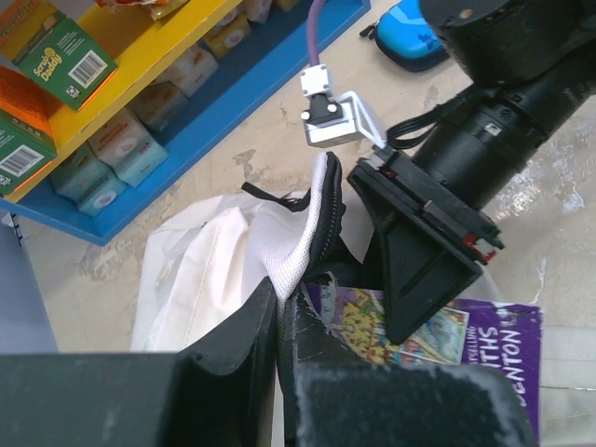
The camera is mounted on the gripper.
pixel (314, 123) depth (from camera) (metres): 0.250
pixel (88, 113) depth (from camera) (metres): 0.393
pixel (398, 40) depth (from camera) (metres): 0.418
